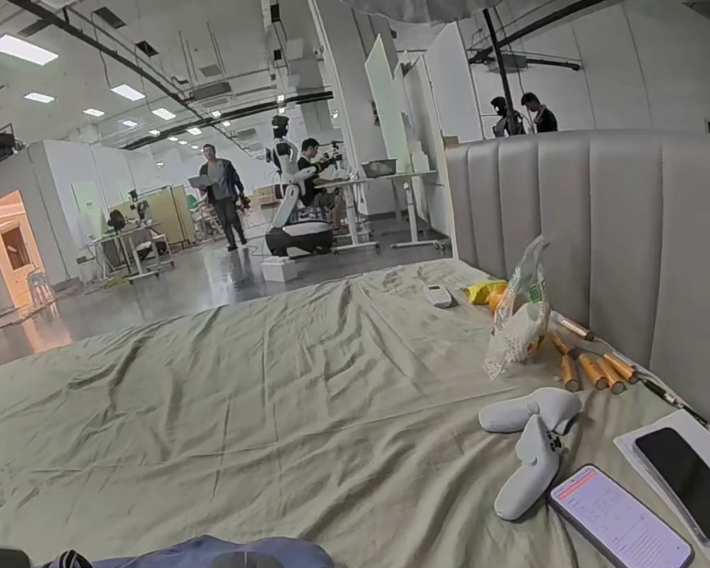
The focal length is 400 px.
camera range to the surface at (33, 499) = 37.3 cm
camera range to the surface at (372, 541) = 32.9 cm
camera range to the surface at (66, 265) = 597.8 cm
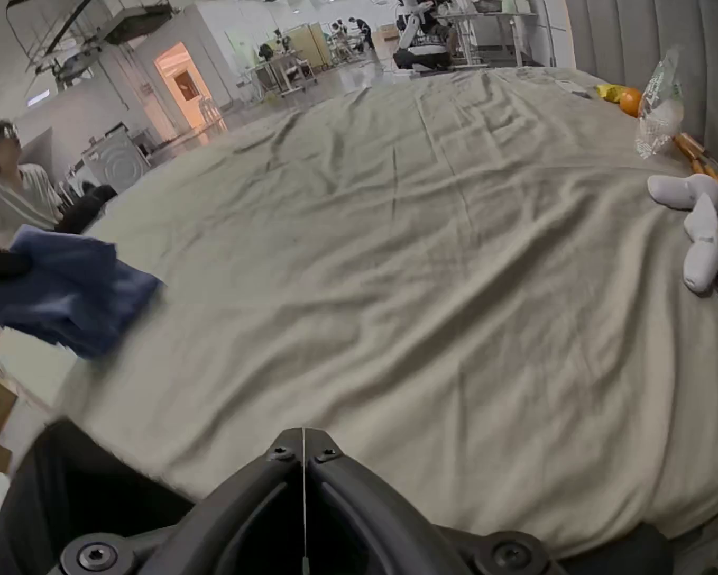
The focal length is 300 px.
camera range to the surface at (429, 376) = 19.4 cm
camera range to the surface at (395, 465) = 15.9 cm
camera range to the surface at (156, 146) = 580.0 cm
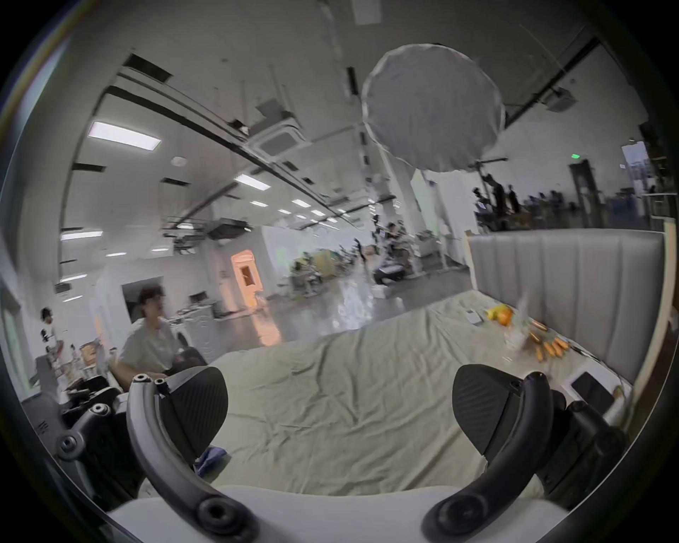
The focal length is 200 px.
camera range to the surface at (328, 232) = 799.3 cm
camera range to the surface at (379, 381) = 64.8 cm
camera range to the surface at (431, 428) = 37.4 cm
